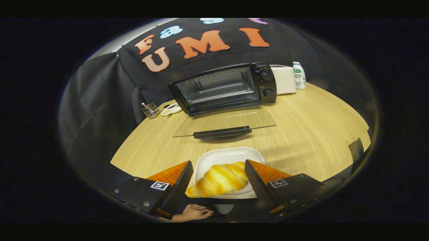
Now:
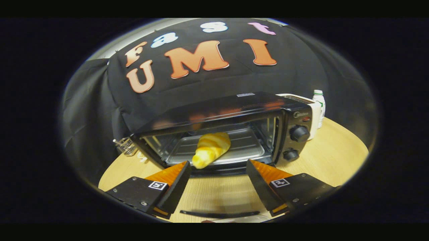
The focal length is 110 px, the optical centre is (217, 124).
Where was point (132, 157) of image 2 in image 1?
[155, 118]
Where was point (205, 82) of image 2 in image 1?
[212, 59]
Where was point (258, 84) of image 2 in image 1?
[256, 60]
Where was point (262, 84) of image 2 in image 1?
[259, 60]
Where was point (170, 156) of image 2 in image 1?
[191, 100]
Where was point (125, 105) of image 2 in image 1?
[143, 84]
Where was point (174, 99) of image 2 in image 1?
[187, 74]
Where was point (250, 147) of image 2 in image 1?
[241, 93]
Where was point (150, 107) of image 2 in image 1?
[166, 83]
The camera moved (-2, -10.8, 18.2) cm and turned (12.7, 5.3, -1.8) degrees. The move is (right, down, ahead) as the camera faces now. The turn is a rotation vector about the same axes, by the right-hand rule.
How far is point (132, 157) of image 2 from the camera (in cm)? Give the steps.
Same point in image 1: (155, 118)
Lens distortion: too large to triangulate
Depth by eye ~ 43.3 cm
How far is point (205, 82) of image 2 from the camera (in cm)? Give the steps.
Same point in image 1: (212, 59)
Lens distortion: too large to triangulate
Depth by eye ~ 66.7 cm
